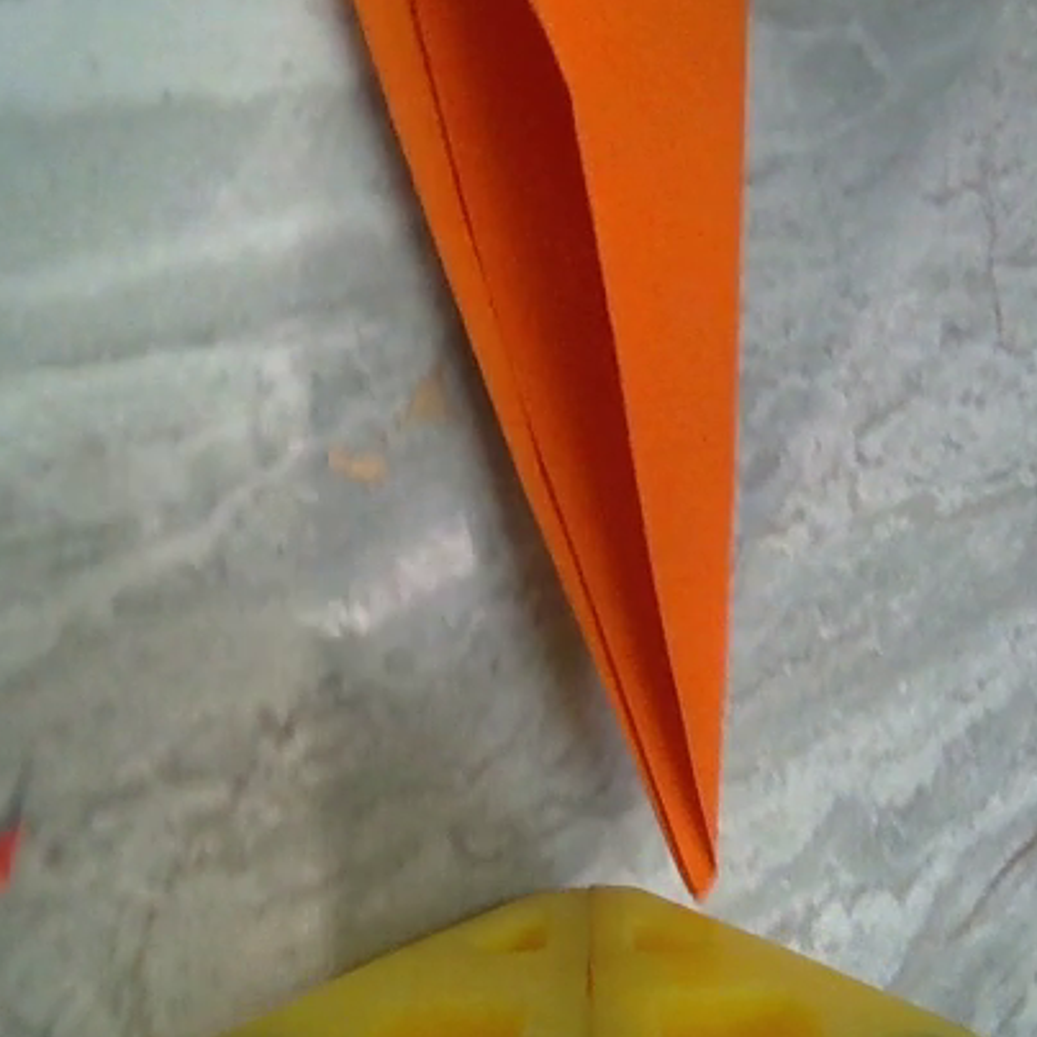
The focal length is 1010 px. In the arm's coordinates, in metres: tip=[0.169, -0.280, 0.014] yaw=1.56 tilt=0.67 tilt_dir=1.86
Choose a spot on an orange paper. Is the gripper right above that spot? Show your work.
Orange paper: pixel (563, 83)
Spot straight below the gripper: (553, 922)
Error right in the picture: about -0.002 m
Error up in the picture: about 0.073 m
Picture right, in the arm's axes = (cos(yaw), sin(yaw)) = (cos(1.56), sin(1.56)) = (0.011, 1.000)
Picture up, in the arm's axes = (-sin(yaw), cos(yaw)) = (-1.000, 0.011)
Move = error right * picture right + error up * picture up = -0.002 * (0.011, 1.000) + 0.073 * (-1.000, 0.011) = (-0.073, -0.001) m
Target = tip + move = (0.169, -0.280) + (-0.073, -0.001) = (0.096, -0.281) m
Length of the move = sqrt((-0.073)^2 + (-0.001)^2) = 0.073 m
Lined up (within 0.02 m)? 0.073 >= 0.02, so no
